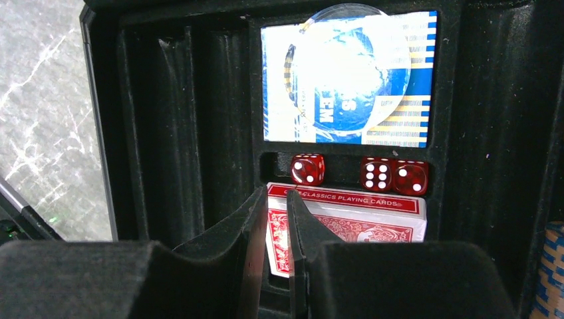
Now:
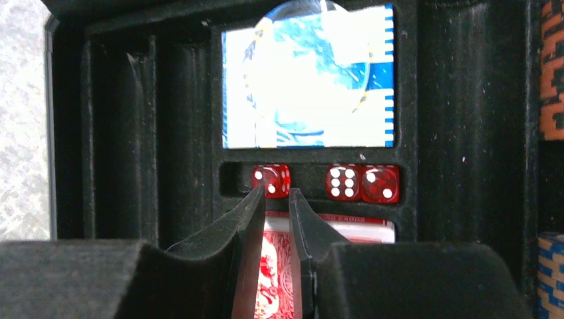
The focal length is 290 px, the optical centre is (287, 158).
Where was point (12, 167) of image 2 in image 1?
[49, 142]
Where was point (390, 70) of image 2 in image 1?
[429, 77]
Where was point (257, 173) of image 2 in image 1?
[297, 163]
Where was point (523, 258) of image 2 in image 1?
[530, 245]
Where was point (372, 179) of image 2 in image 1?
[403, 174]
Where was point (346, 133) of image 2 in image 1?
[382, 134]
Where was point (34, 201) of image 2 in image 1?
[75, 174]
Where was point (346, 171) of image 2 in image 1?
[380, 166]
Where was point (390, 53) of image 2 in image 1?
[430, 59]
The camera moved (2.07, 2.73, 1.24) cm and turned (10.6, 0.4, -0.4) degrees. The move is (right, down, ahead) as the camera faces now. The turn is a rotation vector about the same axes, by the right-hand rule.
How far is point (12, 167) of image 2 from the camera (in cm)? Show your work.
Match in image 1: (49, 142)
Lens distortion: small
Corrected for the turn = (49, 142) rotated by (-10.6, -0.4, 0.4) degrees = (44, 194)
Disparity in x = 44 - 12 = 32 px
Pixels from centre = 44 - 287 = -243 px
Depth = (focal length * move right - pixels from centre * move ahead) / disparity = (290 * 2.07 - (-243) * 1.24) / 32 = (600.3 - (-301.32)) / 32 = 901.62 / 32 = 28.2 cm
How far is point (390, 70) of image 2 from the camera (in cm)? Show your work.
Match in image 1: (429, 77)
Lens distortion: small
Corrected for the turn = (429, 77) rotated by (-10.6, -0.4, 0.4) degrees = (422, 134)
Disparity in y = 134 - 70 = 64 px
Pixels from centre = 134 - 158 = -24 px
Depth = (focal length * move down - pixels from centre * move ahead) / disparity = (290 * 2.73 - (-24) * 1.24) / 64 = (791.7 - (-29.76)) / 64 = 821.46 / 64 = 12.8 cm
